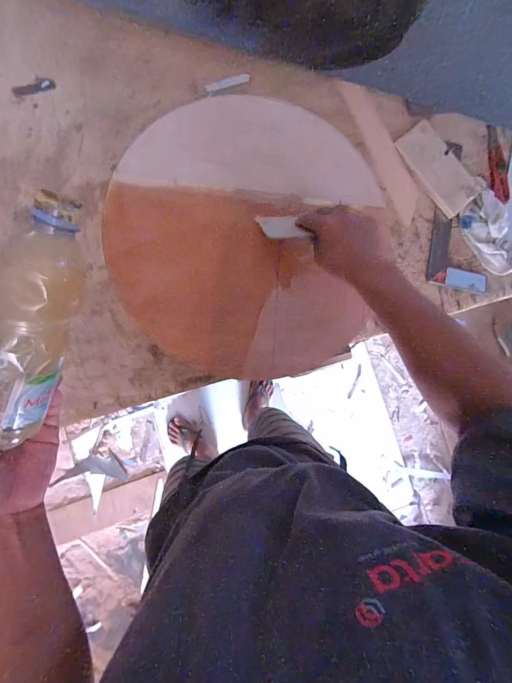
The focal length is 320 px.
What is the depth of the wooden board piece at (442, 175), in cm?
63.7
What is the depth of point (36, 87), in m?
0.56
